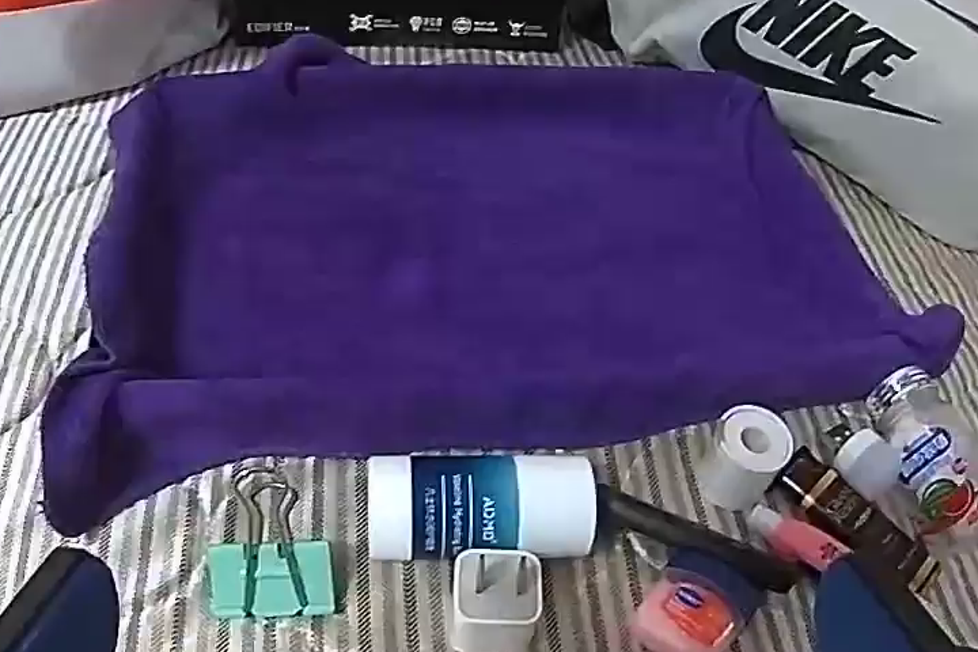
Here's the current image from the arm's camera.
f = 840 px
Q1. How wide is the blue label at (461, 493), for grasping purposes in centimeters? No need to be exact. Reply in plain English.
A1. Measured across, the blue label at (461, 493) comes to 3 cm.

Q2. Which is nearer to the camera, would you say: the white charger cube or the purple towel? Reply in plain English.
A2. Of the purple towel and the white charger cube, the one nearer the lens is the white charger cube.

